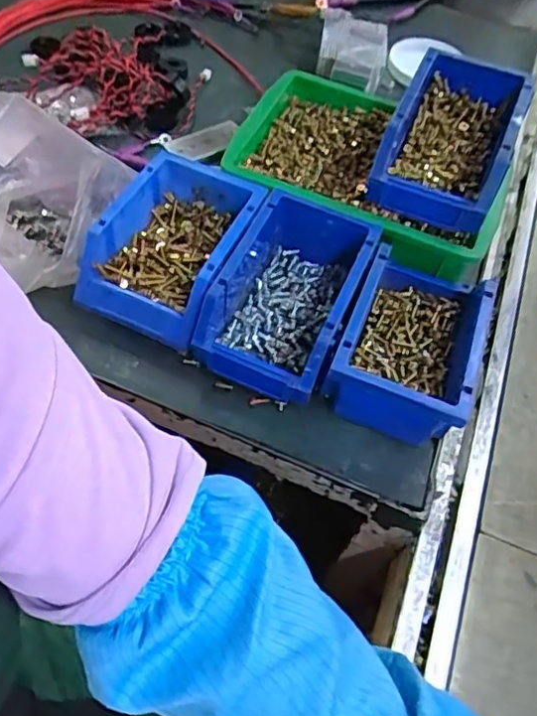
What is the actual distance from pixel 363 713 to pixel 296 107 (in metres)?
0.556

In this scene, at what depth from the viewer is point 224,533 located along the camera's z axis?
0.267 m

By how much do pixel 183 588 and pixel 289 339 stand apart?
28.1cm

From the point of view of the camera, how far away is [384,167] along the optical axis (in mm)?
506

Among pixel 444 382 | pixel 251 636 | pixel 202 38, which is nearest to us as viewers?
pixel 251 636

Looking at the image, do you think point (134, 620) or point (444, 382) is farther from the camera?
point (444, 382)

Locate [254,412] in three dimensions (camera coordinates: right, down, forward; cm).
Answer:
(-1.1, 4.4, 47.6)

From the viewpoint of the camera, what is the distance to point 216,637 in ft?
0.864

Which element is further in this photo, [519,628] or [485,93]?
[485,93]

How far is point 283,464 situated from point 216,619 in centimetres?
20.1

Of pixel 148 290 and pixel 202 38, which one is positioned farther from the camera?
pixel 202 38

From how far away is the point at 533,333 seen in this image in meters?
0.576

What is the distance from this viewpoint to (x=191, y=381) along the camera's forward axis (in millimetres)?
484

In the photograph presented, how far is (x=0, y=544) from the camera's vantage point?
0.219m

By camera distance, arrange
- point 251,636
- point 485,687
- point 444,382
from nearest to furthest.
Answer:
point 251,636, point 485,687, point 444,382

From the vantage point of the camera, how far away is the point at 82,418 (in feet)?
0.776

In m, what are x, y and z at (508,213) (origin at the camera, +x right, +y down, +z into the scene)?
(0.269, -0.163, 0.666)

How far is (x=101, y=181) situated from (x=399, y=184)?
0.259 meters

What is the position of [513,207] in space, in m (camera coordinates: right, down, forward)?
(0.284, -0.175, 0.690)

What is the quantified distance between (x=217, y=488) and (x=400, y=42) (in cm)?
76.0

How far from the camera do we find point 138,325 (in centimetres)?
48.0

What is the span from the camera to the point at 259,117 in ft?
1.964

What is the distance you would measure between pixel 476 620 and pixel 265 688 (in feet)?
0.737
